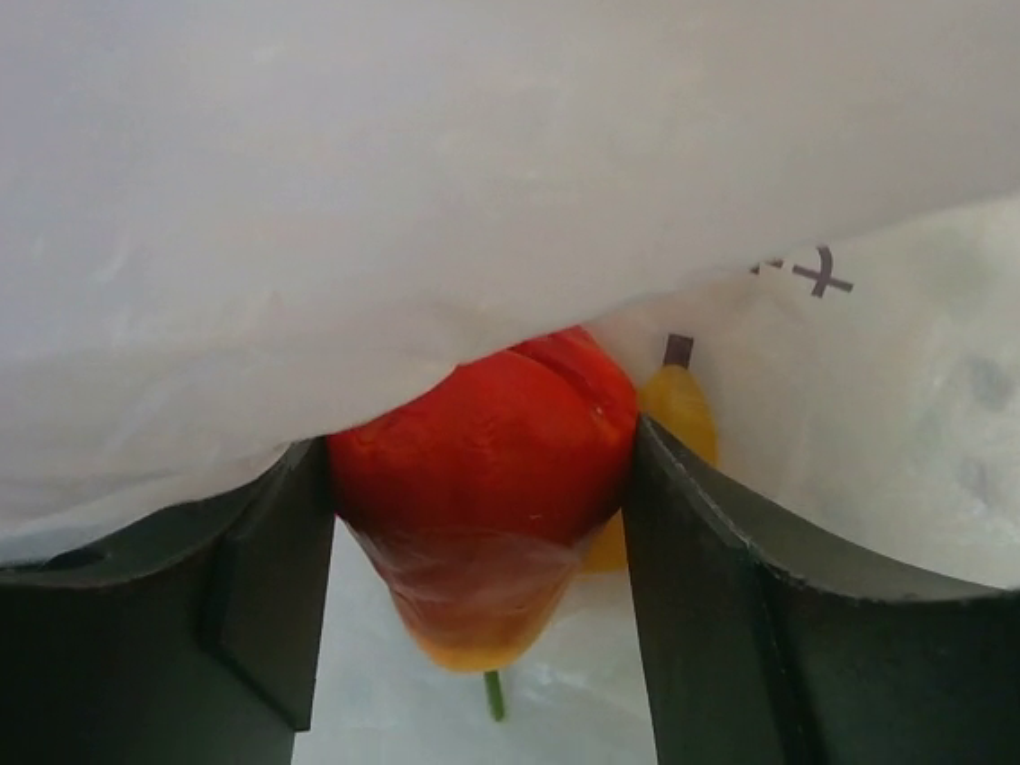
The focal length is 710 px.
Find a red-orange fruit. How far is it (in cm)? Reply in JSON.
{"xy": [483, 478], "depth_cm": 11.8}
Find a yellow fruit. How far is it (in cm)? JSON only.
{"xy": [676, 415], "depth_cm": 14.4}
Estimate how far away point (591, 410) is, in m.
0.12
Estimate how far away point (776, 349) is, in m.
0.14
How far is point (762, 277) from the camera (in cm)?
13.8
